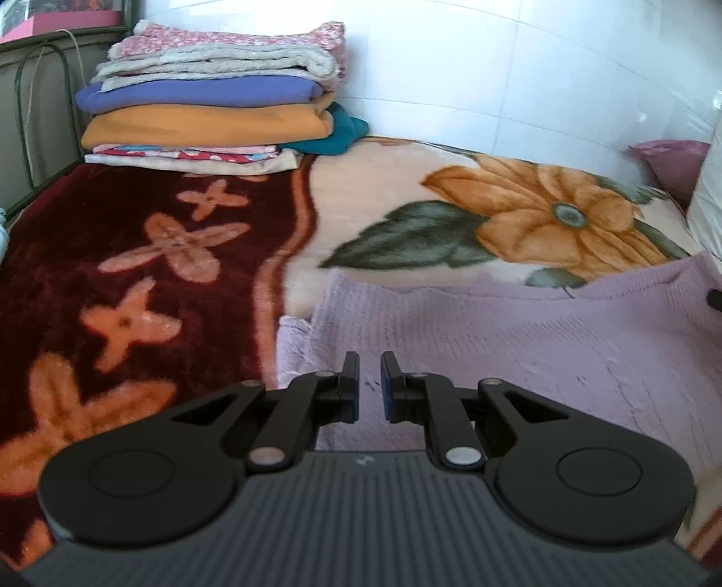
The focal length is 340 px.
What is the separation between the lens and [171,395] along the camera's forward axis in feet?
0.617

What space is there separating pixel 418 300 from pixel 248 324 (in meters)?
0.138

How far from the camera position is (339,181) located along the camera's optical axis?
484 mm

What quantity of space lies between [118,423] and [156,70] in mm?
530

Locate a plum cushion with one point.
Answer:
[672,162]

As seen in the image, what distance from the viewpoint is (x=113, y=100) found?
388 millimetres

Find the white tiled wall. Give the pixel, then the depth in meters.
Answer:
[496,67], 0.618 meters

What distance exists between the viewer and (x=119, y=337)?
0.216 m

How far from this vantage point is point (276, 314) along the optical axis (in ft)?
0.858

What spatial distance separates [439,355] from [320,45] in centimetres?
51.8

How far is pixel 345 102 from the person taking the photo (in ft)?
2.236

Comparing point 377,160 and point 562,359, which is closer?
point 562,359

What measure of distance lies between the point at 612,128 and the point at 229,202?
0.973 m

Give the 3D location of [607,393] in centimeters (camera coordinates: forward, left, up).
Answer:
(19.4, -18.3, -8.8)

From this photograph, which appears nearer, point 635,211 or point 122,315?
point 122,315

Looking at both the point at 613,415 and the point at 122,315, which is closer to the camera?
the point at 613,415

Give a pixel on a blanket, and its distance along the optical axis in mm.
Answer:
(181, 253), 312 mm

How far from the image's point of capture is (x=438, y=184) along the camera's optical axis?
51.6 cm

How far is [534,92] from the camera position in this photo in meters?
0.650

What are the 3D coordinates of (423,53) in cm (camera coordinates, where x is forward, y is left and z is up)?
(60.7, -12.5, 48.8)

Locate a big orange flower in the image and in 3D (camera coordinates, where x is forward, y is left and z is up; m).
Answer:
(542, 212), at (0.499, -0.296, 0.109)
